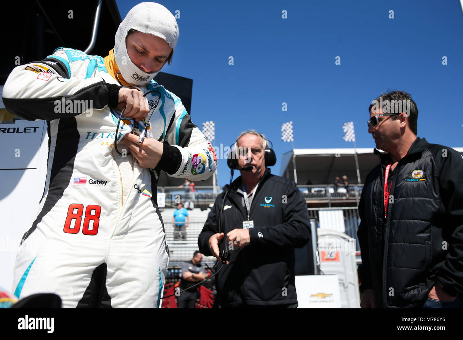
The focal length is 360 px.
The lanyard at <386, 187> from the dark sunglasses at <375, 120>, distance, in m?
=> 0.31 metres
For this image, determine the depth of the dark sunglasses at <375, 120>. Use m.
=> 1.62 metres
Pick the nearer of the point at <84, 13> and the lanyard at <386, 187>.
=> the lanyard at <386, 187>
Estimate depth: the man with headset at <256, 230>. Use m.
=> 1.54 metres
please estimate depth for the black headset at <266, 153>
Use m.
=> 1.96 metres
